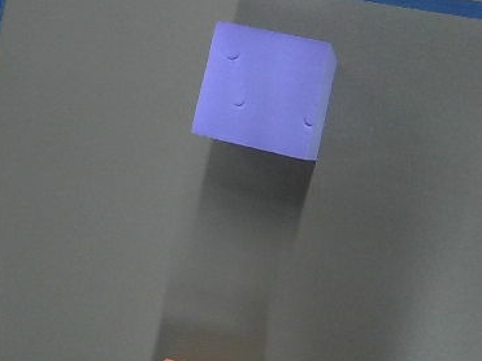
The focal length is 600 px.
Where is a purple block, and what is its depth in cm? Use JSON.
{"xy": [265, 90], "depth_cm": 30.2}
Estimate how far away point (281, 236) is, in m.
0.35
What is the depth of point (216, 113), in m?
0.30
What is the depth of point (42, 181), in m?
0.39
